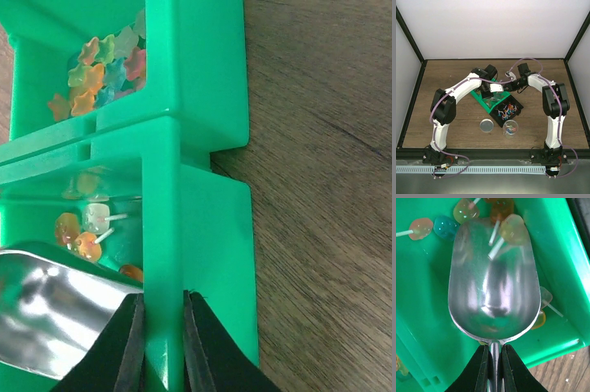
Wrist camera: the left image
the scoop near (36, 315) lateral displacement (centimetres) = 5.9 left
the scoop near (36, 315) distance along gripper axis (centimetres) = 3.8
